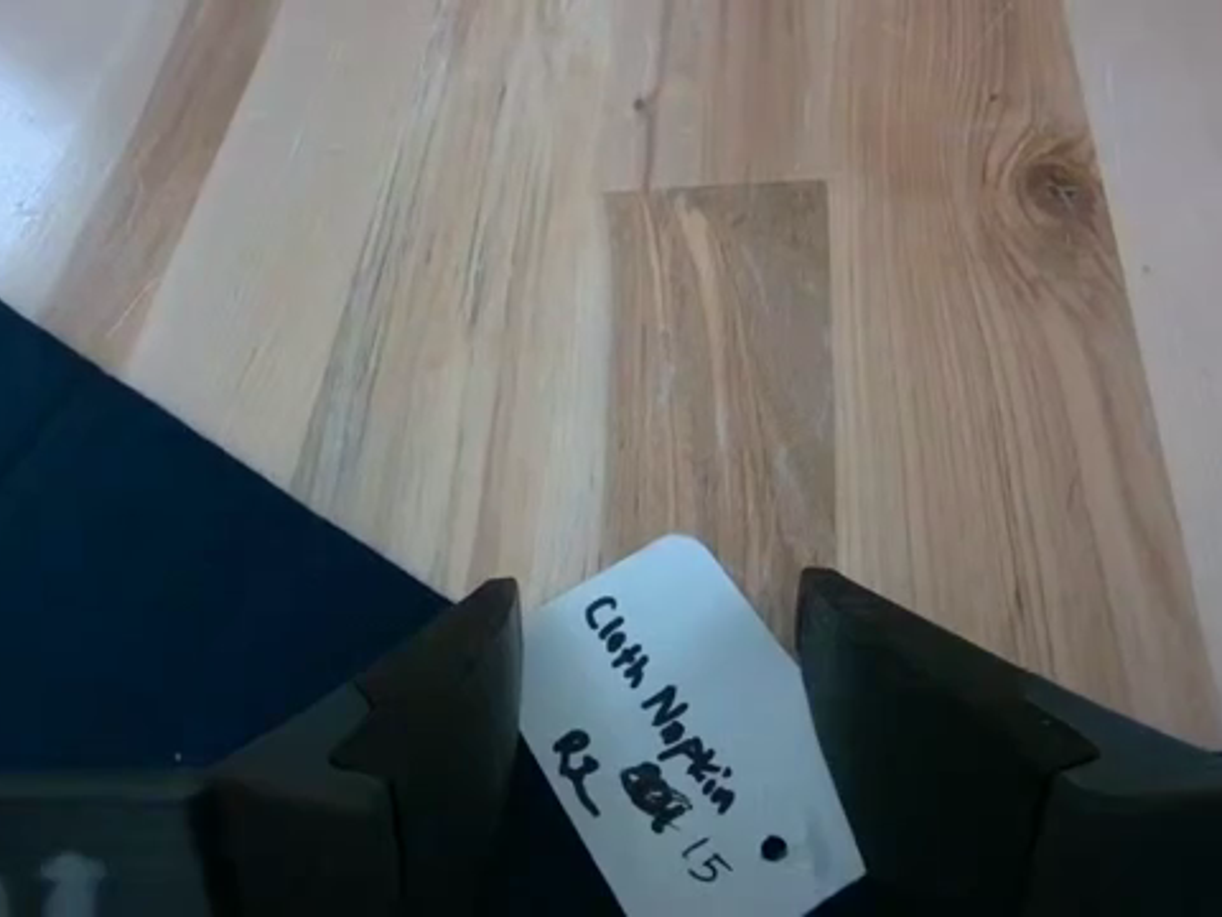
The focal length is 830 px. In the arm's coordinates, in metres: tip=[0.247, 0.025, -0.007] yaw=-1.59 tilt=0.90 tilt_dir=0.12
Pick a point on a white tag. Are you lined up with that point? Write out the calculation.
White tag: at (663, 696)
Going straight down, the gripper lands at: (657, 618)
Gap right in the picture ≈ 0.000 m
Gap up in the picture ≈ -0.011 m
Picture right, in the arm's axes = (cos(yaw), sin(yaw)) = (cos(-1.59), sin(-1.59)) = (-0.019, -1.000)
Picture up, in the arm's axes = (-sin(yaw), cos(yaw)) = (1.000, -0.019)
Move = gap right × picture right + gap up × picture up = 0.000 × (-0.019, -1.000) + (-0.011) × (1.000, -0.019) = (-0.011, 0.000) m
Target = tip + move = (0.247, 0.025) + (-0.011, 0.000) = (0.236, 0.025) m
Length of the move = √((-0.011)² + 0.000²) = 0.011 m
Lined up (within 0.02 m)? 0.011 < 0.02, so yes
